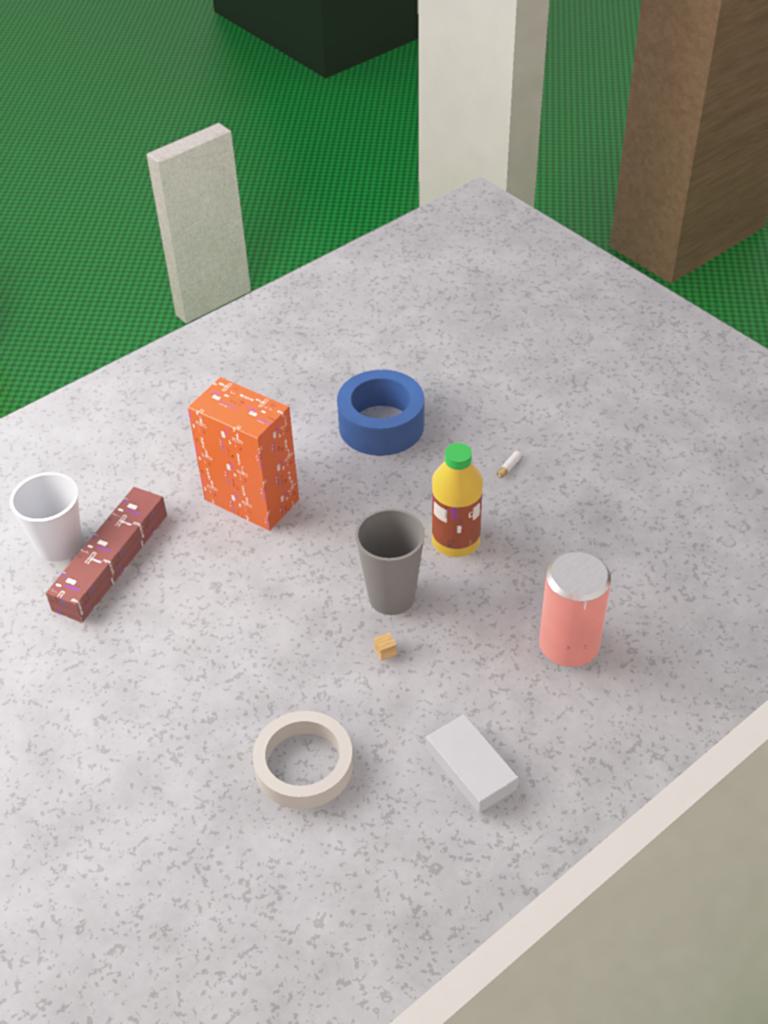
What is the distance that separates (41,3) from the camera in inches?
168.17

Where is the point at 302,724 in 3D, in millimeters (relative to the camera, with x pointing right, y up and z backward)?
(-84, -220, -1306)

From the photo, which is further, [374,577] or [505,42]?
[505,42]

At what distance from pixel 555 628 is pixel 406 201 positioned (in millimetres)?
2307

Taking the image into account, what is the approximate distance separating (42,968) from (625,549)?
775 millimetres

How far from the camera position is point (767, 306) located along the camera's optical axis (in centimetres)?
307.8

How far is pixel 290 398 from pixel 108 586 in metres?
0.376

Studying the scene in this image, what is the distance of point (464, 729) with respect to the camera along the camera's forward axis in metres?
1.291

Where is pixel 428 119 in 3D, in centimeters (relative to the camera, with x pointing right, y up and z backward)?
(9.2, 81.3, -261.6)

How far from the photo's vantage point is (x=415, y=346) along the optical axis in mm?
1740

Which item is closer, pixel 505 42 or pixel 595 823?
pixel 595 823

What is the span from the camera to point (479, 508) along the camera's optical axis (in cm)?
143.8

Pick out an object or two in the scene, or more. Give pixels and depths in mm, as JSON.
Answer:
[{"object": "box", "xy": [245, 452], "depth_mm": 1431}, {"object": "battery", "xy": [508, 464], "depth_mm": 1566}]

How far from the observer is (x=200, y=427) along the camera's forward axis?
57.06 inches

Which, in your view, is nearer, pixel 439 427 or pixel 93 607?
pixel 93 607

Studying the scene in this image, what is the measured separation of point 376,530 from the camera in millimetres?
1399

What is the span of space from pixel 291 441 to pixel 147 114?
2.611 meters

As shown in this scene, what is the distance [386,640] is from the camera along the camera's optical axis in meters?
1.376
